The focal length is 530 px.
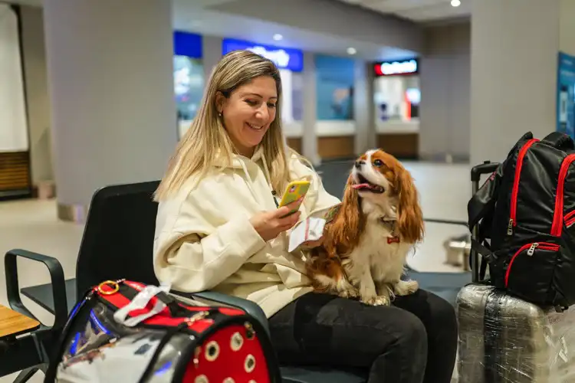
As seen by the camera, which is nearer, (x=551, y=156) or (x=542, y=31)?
(x=551, y=156)

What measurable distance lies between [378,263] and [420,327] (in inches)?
9.7

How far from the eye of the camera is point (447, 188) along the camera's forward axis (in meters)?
8.55

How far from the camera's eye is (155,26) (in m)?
6.11

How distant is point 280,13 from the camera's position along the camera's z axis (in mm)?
8883

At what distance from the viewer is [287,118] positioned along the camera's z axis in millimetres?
13125

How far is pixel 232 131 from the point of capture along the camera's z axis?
160 centimetres

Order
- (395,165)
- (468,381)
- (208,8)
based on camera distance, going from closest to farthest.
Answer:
(395,165) < (468,381) < (208,8)

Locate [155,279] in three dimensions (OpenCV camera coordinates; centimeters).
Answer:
(-46, 30, 183)

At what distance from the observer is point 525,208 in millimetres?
1709

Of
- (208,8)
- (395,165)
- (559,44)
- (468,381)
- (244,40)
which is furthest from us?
(244,40)

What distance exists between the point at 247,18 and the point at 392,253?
24.9 feet

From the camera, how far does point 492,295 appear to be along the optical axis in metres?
1.83

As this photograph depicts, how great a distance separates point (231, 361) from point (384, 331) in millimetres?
453

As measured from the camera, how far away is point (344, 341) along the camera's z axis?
1369 mm

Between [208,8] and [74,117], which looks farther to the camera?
[208,8]

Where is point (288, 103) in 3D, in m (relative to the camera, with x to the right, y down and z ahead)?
(0.03, -2.23, 13.31)

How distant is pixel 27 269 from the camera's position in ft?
13.2

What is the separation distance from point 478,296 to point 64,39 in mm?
5415

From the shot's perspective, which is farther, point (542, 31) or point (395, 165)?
point (542, 31)

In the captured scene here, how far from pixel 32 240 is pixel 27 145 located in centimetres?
394

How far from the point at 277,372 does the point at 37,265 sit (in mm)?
3531

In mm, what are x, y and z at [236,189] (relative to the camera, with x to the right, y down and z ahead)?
(-147, -6, 1518)
